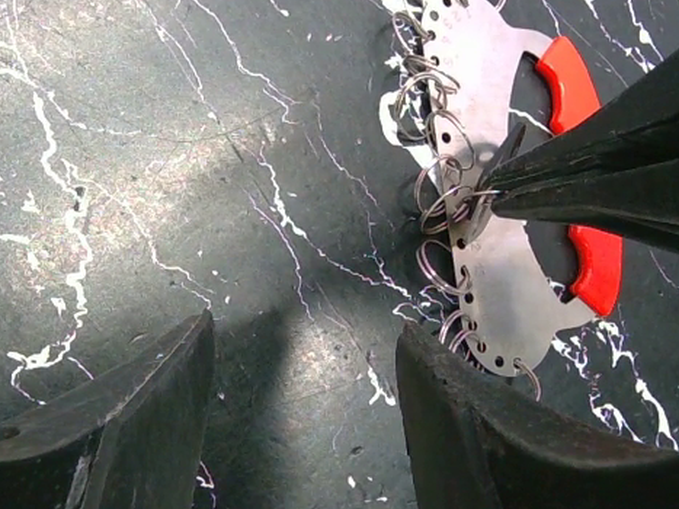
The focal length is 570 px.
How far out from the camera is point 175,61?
0.586 feet

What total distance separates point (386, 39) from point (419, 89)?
0.022 m

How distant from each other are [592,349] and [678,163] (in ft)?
0.428

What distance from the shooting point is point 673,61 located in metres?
0.126

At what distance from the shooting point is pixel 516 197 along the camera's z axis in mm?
172

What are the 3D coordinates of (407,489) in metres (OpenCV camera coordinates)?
(0.023, 0.080, 0.194)

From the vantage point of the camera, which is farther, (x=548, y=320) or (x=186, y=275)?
(x=548, y=320)

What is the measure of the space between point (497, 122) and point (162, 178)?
0.434 feet

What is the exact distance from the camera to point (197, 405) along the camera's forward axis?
12.5cm

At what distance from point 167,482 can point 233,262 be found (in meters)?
0.087

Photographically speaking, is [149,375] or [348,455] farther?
[348,455]

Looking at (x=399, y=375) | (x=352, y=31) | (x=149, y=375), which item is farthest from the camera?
(x=352, y=31)

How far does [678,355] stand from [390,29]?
0.188 metres

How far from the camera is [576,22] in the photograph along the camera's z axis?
0.257 metres

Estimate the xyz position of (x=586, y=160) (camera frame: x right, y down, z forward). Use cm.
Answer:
(6.3, -2.4, 14.9)

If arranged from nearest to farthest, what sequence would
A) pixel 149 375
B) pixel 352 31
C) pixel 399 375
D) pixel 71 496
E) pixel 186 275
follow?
pixel 71 496 < pixel 149 375 < pixel 399 375 < pixel 186 275 < pixel 352 31

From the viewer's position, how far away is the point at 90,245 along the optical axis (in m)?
0.161

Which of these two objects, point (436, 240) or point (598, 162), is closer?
point (598, 162)

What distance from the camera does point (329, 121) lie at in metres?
0.199

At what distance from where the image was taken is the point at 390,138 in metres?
0.209

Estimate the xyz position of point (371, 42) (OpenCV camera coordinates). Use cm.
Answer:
(1.2, -7.8, 21.1)

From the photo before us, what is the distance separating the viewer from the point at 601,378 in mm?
236

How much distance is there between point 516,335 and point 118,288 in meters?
0.144
